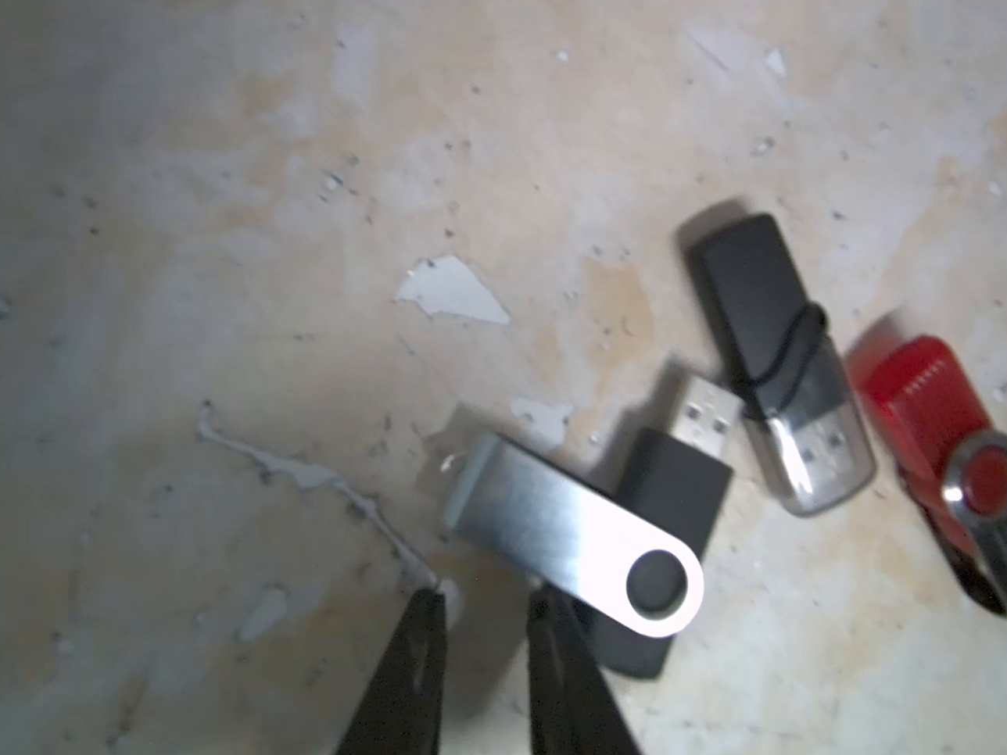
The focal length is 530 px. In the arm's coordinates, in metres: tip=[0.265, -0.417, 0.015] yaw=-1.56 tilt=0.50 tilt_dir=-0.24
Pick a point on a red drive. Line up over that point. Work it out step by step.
Red drive: at (964, 470)
Going straight down, the gripper lands at: (499, 610)
Offset right in the image ≈ 0.087 m
Offset up in the image ≈ 0.022 m
Image right, in the arm's axes = (cos(yaw), sin(yaw)) = (cos(-1.56), sin(-1.56)) = (0.011, -1.000)
Image up, in the arm's axes = (-sin(yaw), cos(yaw)) = (1.000, 0.011)
Move = offset right × image right + offset up × image up = 0.087 × (0.011, -1.000) + 0.022 × (1.000, 0.011) = (0.023, -0.087) m
New position = tip + move = (0.265, -0.417) + (0.023, -0.087) = (0.288, -0.504) m
Length of the move = √(0.023² + (-0.087)²) = 0.090 m
Already lined up (within 0.02 m)? 0.090 ≥ 0.02, so no
